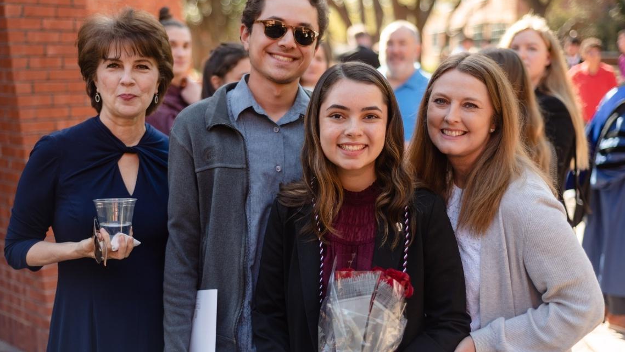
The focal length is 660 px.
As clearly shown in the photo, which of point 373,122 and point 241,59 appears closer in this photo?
point 373,122

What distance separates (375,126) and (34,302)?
3.89 metres

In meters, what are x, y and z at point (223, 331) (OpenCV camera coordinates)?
(-0.36, 0.64, 2.73)

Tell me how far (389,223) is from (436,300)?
34 cm

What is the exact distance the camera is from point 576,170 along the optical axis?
5.30 m

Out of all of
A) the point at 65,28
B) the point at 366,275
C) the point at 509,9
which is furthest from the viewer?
the point at 509,9

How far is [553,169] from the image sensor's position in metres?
4.69

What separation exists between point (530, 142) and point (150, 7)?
152 inches

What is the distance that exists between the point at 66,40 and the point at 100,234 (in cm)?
311

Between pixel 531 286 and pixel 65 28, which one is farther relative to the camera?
pixel 65 28

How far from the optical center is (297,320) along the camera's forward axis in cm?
252

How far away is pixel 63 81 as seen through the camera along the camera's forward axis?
5204 mm

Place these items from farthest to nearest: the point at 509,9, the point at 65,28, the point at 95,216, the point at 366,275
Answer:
the point at 509,9 > the point at 65,28 > the point at 95,216 > the point at 366,275

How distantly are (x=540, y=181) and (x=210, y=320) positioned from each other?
145 cm

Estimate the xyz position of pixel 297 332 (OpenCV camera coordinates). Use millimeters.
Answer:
(-56, 596, 2532)

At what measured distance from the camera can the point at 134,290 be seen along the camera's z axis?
2922mm

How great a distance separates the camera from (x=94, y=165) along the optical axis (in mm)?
2965

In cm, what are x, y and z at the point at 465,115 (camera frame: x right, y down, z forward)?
(63, -25, 272)

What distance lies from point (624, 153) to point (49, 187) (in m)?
5.03

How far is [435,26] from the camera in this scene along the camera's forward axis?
46.6m

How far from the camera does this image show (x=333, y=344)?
7.57ft

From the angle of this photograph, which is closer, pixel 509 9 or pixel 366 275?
pixel 366 275

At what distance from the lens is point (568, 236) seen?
251 cm
